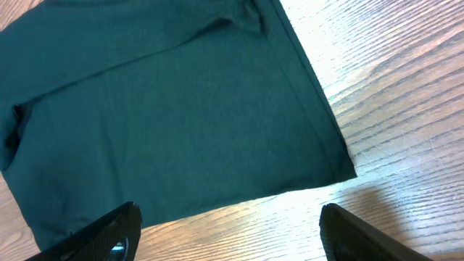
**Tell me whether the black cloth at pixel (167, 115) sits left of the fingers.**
yes

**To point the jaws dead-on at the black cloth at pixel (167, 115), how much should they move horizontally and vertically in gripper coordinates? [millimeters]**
76 mm left, 30 mm down

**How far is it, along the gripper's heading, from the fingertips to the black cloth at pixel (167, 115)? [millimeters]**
189 mm

